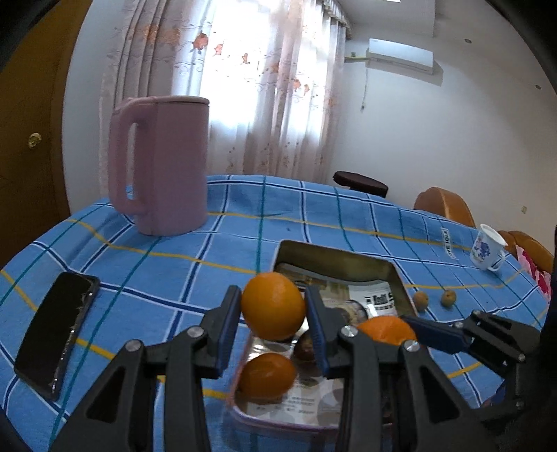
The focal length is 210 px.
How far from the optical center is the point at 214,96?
2.977 ft

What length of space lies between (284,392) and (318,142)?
219.9 centimetres

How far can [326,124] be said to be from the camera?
2.008 meters

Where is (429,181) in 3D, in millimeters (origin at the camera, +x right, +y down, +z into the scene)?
(1833, -661, 1918)

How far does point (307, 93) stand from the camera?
1549mm

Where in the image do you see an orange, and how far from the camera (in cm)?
[272, 305], 10.2 cm

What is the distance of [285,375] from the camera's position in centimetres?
11.6

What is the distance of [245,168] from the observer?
4.509ft

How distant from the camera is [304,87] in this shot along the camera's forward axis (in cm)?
148.2

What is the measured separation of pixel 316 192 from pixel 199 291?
31.3 centimetres

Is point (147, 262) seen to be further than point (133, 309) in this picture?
Yes

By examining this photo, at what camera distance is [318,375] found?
146mm

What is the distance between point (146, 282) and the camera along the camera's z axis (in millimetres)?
205

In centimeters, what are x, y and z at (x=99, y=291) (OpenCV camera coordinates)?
(-19.4, 6.0, 17.4)

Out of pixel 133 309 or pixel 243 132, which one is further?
pixel 243 132

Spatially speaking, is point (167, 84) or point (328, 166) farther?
point (328, 166)

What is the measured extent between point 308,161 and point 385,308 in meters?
2.027

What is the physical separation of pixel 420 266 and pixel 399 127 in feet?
7.827
